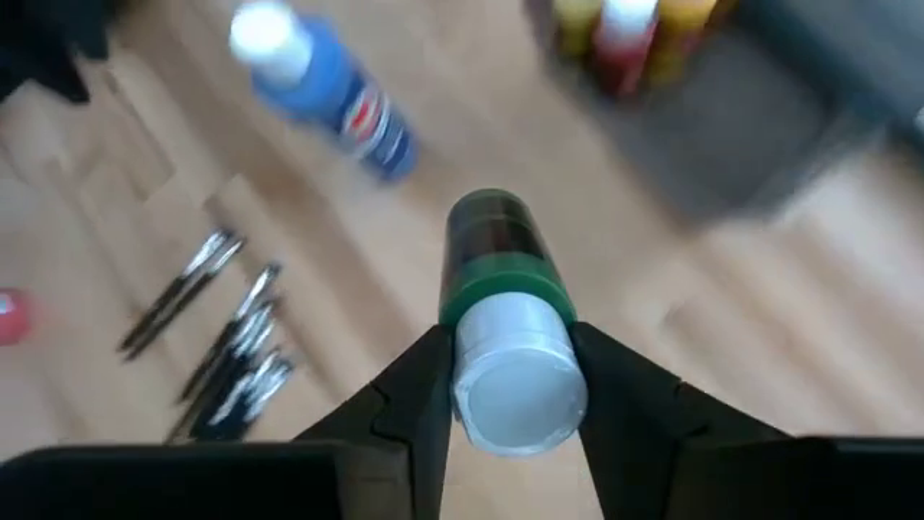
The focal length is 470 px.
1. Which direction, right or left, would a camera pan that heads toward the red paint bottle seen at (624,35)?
Right
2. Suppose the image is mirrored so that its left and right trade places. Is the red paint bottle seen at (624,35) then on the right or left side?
Left
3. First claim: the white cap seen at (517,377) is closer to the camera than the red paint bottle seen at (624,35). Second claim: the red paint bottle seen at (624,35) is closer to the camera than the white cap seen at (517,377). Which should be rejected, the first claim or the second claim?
The second claim
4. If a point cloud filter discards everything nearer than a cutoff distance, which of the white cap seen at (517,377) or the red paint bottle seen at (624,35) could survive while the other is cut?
The red paint bottle
